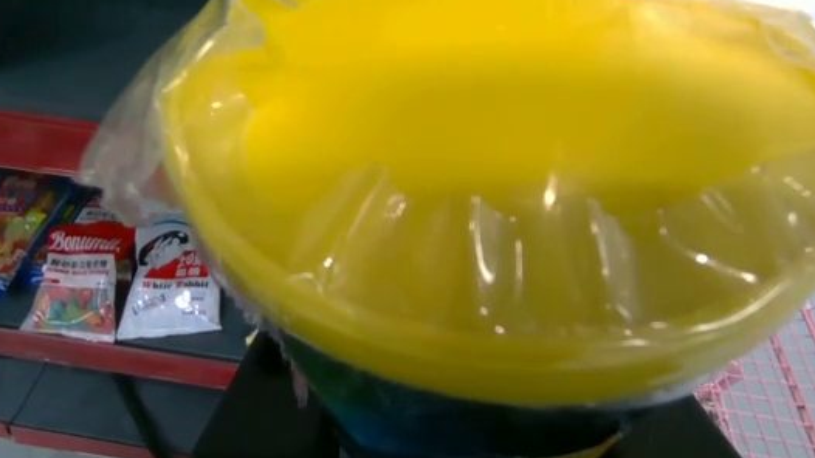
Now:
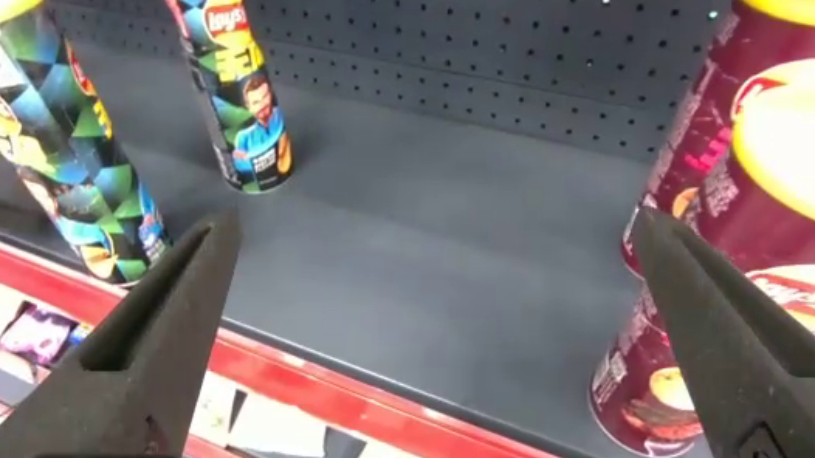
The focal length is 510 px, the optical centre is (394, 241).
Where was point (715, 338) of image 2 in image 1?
on the gripper
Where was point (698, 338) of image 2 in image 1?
on the gripper
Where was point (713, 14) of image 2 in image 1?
out of view
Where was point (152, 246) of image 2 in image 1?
out of view
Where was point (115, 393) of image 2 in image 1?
on the gripper
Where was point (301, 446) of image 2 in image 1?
[198, 322]
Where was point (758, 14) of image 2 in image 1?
out of view
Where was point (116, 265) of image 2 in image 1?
out of view
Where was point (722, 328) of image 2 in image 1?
on the gripper
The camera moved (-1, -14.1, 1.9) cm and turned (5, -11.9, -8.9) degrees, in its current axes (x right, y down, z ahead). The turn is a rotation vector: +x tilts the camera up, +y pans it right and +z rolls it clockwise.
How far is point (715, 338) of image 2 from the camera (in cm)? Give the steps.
Match in image 1: it moves with the camera, so can't triangulate
Depth by eye ≈ 9.0 cm
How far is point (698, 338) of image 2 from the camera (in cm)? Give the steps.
Match in image 1: it moves with the camera, so can't triangulate
Depth by eye ≈ 9.7 cm
